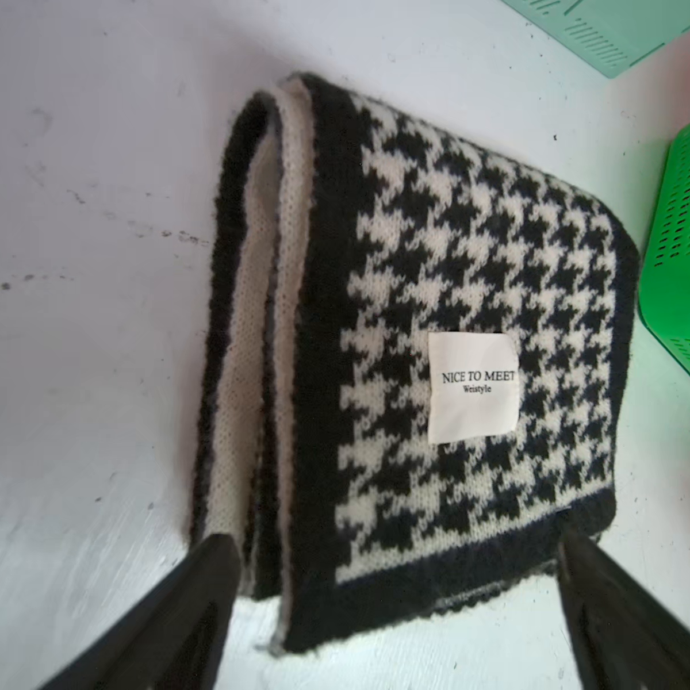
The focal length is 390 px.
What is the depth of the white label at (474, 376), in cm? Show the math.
Physical size: about 4.4 cm
Edge pixels: (474, 333), (474, 436)
Size in pixels = 436 - 333 = 103 px
Depth = focal length * physical size / size in pixels = 390 * 4.4 / 103 = 16.7 cm
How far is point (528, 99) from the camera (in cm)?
25.6
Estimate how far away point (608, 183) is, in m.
0.30
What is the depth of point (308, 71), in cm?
17.7
